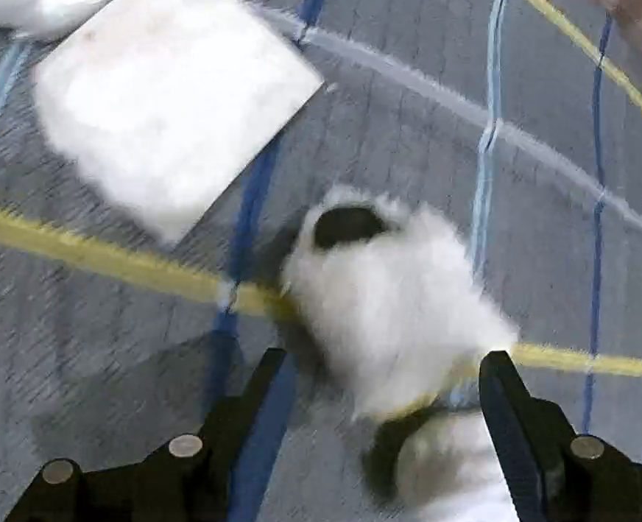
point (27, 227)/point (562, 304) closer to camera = point (27, 227)
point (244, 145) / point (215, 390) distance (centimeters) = 8
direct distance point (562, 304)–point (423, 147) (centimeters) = 12
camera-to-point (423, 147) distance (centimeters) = 19
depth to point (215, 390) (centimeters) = 14
